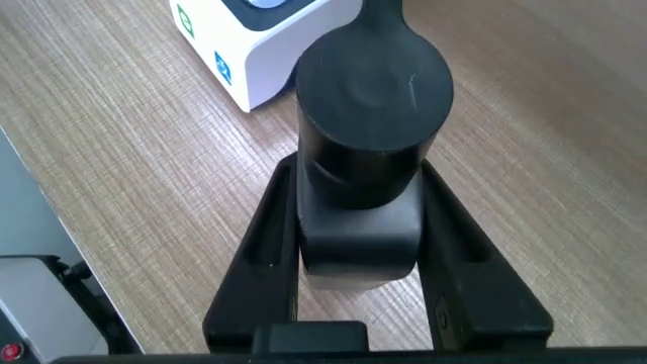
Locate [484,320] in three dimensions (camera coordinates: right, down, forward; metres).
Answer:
(0.035, 0.030, 0.070)

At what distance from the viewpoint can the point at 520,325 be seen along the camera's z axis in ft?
0.221

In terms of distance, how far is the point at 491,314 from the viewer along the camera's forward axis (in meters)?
0.070

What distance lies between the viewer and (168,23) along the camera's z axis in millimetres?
240

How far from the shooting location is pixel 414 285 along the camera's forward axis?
0.187 meters

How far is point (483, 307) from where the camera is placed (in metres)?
0.072

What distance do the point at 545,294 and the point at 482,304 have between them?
155 mm

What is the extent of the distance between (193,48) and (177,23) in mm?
19

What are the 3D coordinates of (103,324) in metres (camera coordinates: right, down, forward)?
(-0.421, 0.276, 0.625)

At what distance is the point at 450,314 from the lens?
0.079 metres

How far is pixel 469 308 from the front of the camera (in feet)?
0.235

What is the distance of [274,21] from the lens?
177 mm

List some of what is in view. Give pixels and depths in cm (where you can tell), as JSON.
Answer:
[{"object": "bottle", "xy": [372, 121]}, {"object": "scanner", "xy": [248, 40], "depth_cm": 17.2}]
